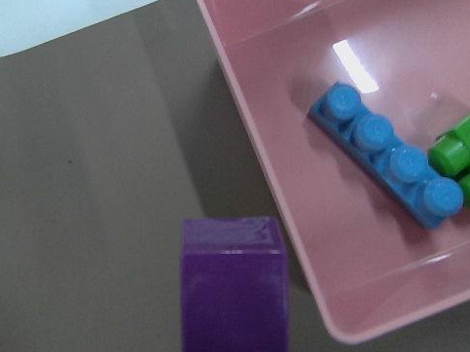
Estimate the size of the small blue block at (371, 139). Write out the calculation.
Real size: about 12.5 cm
Edge pixels: (324, 94), (451, 215)
Size in pixels = sqrt((451 - 324)^2 + (215 - 94)^2) = 175 px
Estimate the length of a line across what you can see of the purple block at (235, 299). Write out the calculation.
Real size: about 2.8 cm
Edge pixels: (182, 300), (287, 299)
Size in pixels = sqrt((287 - 182)^2 + (300 - 299)^2) = 105 px
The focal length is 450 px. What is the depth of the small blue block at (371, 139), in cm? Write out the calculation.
Distance = focal length * real size / size in pixels = 450 * 12.5 / 175 = 32.1 cm
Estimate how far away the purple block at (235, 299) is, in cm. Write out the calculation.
Distance = focal length * real size / size in pixels = 450 * 2.8 / 105 = 12.0 cm
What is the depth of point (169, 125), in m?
0.39
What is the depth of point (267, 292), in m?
0.12
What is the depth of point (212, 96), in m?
0.39
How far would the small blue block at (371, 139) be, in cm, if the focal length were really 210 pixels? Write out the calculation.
Distance = focal length * real size / size in pixels = 210 * 12.5 / 175 = 15.0 cm
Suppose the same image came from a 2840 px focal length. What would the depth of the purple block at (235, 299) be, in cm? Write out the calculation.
Distance = focal length * real size / size in pixels = 2840 * 2.8 / 105 = 75.7 cm
